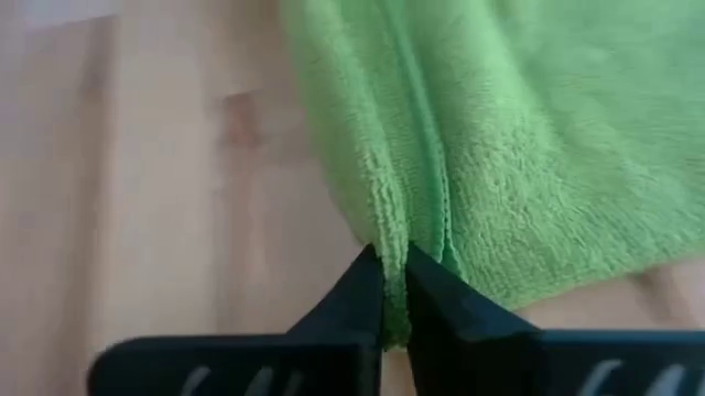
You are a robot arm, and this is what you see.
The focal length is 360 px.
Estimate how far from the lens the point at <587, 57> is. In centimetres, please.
approximately 14.3 cm

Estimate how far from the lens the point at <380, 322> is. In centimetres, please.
approximately 6.3 cm

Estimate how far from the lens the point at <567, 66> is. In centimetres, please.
approximately 14.2 cm

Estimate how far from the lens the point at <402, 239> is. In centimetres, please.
approximately 10.6 cm

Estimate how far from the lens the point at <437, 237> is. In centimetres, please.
approximately 11.4 cm

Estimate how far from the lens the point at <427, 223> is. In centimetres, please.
approximately 11.5 cm

